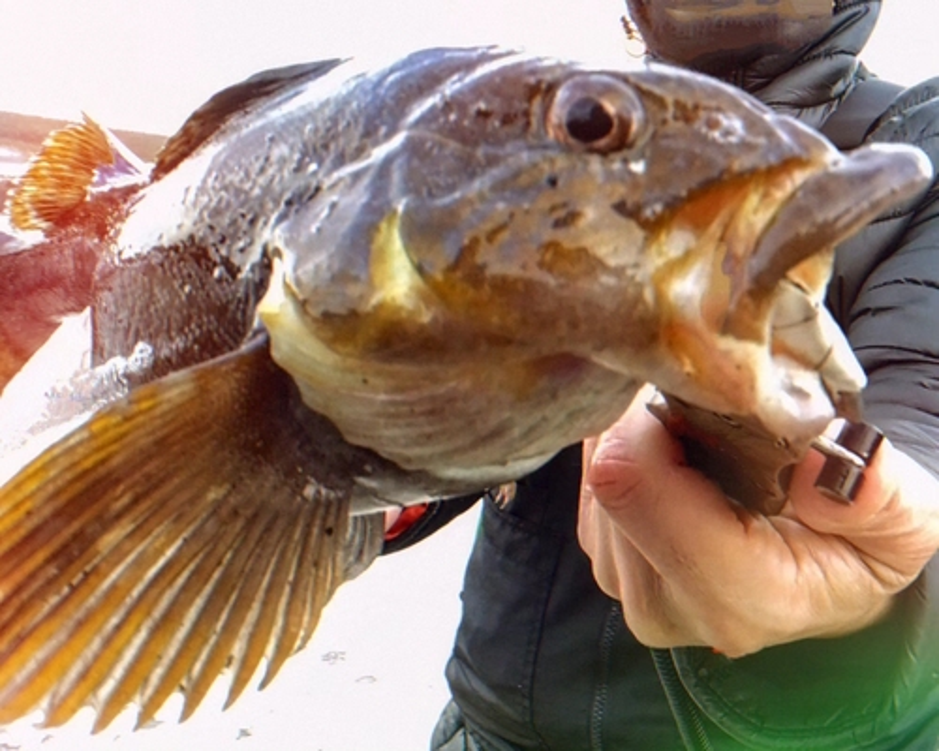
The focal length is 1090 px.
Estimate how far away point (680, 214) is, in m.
0.287
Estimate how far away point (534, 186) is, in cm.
29.7
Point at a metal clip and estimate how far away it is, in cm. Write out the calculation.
Location: (846, 460)
Edge pixels: (829, 496), (864, 423)
Apparent size = sqrt((864 - 829)^2 + (496 - 423)^2) = 81 px
Actual size ≈ 2.6 cm
Distance = focal length * actual size / apparent size = 1090 * 2.6 / 81 = 35.0 cm
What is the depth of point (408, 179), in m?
0.311
